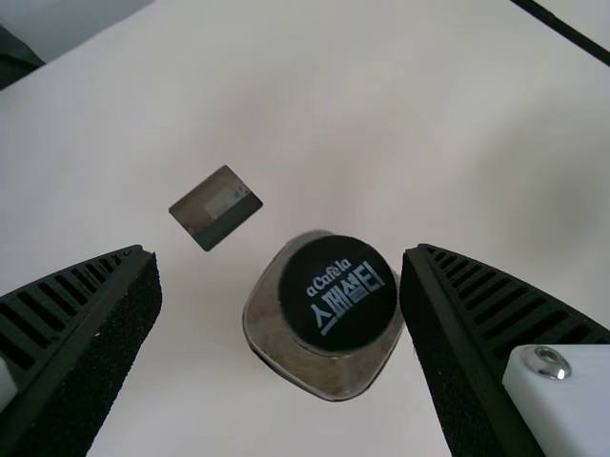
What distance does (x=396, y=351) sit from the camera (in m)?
0.274

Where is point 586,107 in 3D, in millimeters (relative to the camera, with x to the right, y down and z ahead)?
(271, -111, 354)

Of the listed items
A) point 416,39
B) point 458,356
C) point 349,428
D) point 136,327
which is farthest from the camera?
point 416,39

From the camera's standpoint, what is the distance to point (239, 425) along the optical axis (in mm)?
255

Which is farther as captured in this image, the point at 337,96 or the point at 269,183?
the point at 337,96

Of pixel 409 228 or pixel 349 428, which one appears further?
pixel 409 228

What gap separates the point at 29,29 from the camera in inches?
18.94

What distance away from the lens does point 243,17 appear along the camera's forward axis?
37.9 centimetres

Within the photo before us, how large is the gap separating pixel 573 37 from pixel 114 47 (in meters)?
0.467

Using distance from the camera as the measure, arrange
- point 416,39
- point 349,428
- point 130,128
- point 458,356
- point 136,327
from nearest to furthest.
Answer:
point 458,356, point 136,327, point 349,428, point 130,128, point 416,39

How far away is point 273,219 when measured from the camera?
12.06 inches

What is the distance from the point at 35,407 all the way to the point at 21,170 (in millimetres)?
330

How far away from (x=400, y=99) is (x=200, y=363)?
286 mm

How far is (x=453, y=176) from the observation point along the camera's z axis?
32.5 cm

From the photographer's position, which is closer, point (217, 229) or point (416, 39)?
point (217, 229)

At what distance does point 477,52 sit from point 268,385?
0.367 metres

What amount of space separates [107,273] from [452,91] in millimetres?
349

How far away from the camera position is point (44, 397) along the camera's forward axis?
6.4 cm

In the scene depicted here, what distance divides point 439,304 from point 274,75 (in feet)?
1.035

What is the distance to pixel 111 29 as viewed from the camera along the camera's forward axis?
37.0 cm

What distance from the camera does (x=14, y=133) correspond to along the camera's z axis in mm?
326

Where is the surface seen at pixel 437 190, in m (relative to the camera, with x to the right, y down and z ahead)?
(0.114, -0.027, 0.319)

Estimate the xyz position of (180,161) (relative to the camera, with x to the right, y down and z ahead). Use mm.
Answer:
(-108, -53, 322)
